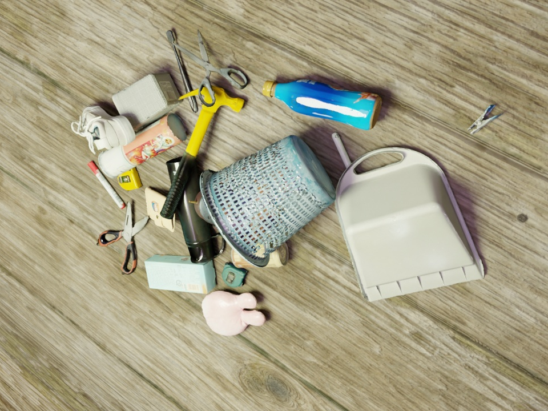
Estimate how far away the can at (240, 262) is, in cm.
114.9
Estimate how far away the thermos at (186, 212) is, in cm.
119.7
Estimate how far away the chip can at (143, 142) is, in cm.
119.6
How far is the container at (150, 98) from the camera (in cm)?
114.8
